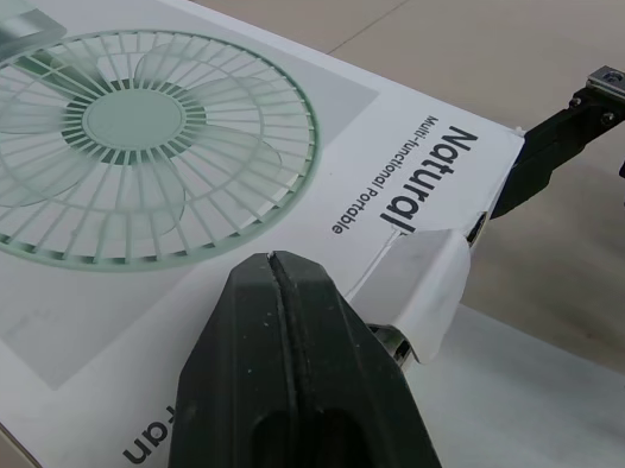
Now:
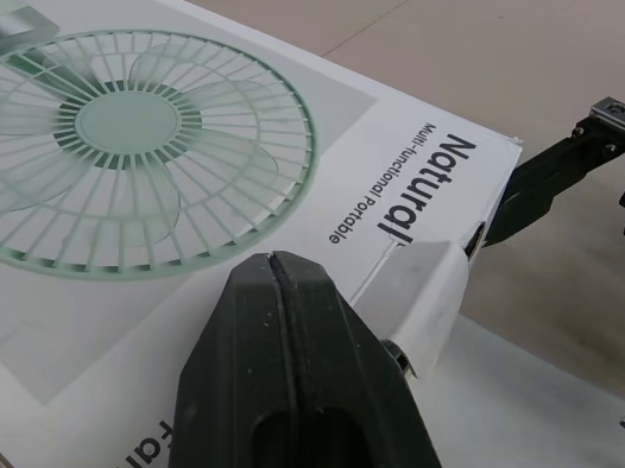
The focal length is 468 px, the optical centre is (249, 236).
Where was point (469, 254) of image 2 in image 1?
[471, 241]
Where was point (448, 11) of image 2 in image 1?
[453, 6]
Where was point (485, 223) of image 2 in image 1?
[486, 213]
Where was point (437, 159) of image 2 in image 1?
[439, 151]
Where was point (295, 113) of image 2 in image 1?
[298, 108]
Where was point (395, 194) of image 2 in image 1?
[397, 185]
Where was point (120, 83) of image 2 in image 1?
[126, 82]
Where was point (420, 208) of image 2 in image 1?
[422, 198]
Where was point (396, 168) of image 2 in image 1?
[398, 159]
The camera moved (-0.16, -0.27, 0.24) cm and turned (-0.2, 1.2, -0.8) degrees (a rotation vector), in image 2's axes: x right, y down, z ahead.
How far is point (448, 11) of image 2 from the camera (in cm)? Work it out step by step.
In image 1: (453, 6)
Lens distortion: small
Corrected for the turn = (453, 6) rotated by (0.2, -1.2, 0.8) degrees = (445, 9)
Shift in x = 445 − 448 = -3 px, too small to triangulate
Depth by eye ≈ 41.3 cm
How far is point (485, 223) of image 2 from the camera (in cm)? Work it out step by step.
In image 1: (486, 213)
Lens distortion: small
Corrected for the turn = (486, 213) rotated by (0.2, -1.2, 0.8) degrees = (474, 215)
Shift in x = 474 − 485 = -11 px
Pixels from centre = 474 − 249 = 225 px
Depth = (focal length × move right − pixels from centre × move ahead) ÷ shift = (468 × (-0.16) − 225 × 0.24) ÷ (-11) = (-74.88 − 54) ÷ (-11) = -128.88 ÷ (-11) = 11.7 cm
